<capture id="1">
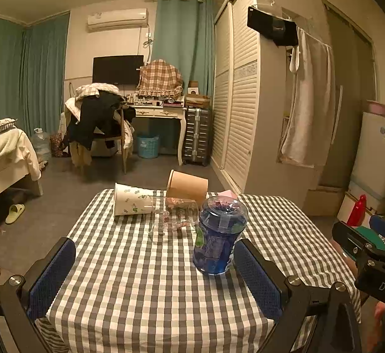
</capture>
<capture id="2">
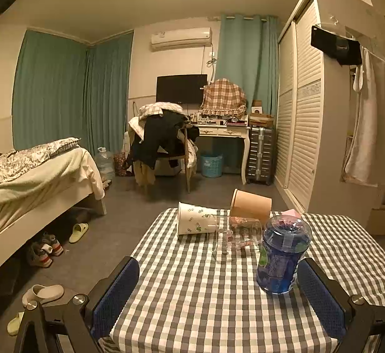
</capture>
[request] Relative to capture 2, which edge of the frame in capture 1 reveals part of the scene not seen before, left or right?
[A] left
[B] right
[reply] [B] right
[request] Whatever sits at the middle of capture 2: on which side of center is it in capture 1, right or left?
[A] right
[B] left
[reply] [B] left
